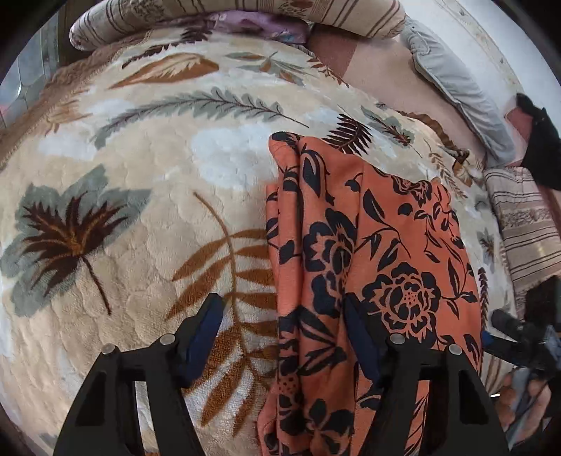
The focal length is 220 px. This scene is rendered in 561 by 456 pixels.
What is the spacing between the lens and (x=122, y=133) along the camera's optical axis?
14.8 cm

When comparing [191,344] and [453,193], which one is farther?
[453,193]

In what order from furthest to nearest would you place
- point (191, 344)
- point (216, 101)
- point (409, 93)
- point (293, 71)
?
point (409, 93)
point (293, 71)
point (216, 101)
point (191, 344)

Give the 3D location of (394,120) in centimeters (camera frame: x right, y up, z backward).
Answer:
(26.1, 27.2, -38.0)

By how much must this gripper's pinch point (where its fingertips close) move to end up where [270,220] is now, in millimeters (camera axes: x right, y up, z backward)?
(-7, 50, -25)

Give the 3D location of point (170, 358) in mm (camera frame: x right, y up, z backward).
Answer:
(-41, -44, -64)

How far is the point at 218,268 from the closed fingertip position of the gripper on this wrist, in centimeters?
4.3

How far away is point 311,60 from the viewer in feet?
1.14

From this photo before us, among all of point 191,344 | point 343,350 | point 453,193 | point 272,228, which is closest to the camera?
point 191,344

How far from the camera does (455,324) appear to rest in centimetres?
13.0

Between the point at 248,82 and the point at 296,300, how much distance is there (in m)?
0.29

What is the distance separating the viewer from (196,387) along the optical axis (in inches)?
3.73

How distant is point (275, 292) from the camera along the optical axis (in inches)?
5.47

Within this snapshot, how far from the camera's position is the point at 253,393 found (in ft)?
0.34

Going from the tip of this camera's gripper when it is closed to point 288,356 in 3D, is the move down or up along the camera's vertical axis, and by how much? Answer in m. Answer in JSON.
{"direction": "down", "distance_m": 0.021}

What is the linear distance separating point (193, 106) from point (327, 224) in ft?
0.66

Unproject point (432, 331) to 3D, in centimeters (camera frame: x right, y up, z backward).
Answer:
(11.4, -6.7, -12.0)

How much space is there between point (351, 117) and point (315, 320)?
33.1 cm

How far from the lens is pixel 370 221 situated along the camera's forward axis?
13.8 cm

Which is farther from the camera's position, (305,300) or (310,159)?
(310,159)

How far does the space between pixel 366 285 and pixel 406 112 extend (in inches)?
22.62

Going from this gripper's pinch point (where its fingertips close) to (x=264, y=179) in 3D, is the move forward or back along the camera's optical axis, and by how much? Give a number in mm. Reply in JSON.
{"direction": "forward", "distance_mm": 50}

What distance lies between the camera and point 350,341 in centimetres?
9.4

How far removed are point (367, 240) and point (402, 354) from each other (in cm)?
8.0

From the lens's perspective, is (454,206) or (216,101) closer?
(216,101)

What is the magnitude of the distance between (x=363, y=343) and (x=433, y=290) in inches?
4.13

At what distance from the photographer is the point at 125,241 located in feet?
0.38
